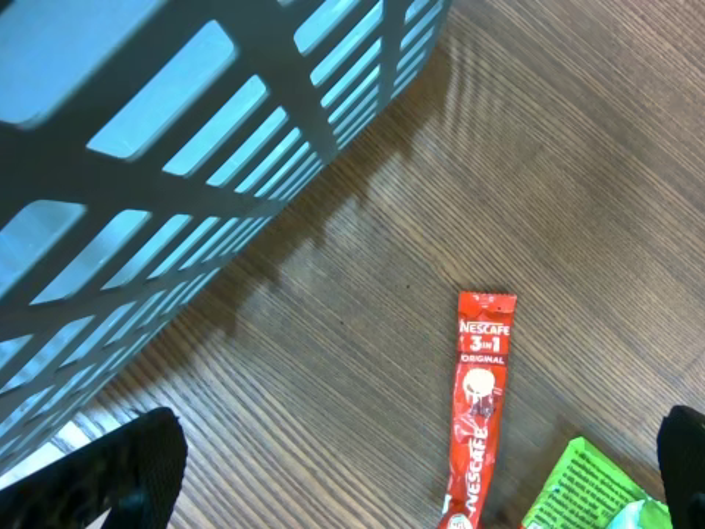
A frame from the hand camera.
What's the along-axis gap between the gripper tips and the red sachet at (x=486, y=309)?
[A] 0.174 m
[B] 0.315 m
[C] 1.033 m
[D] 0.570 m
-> A
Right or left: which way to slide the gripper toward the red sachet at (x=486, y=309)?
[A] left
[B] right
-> B
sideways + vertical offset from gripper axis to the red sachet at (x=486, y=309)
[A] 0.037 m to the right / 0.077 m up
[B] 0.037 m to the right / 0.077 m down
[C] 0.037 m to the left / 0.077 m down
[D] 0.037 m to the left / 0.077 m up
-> B
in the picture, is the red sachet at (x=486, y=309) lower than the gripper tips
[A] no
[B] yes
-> A
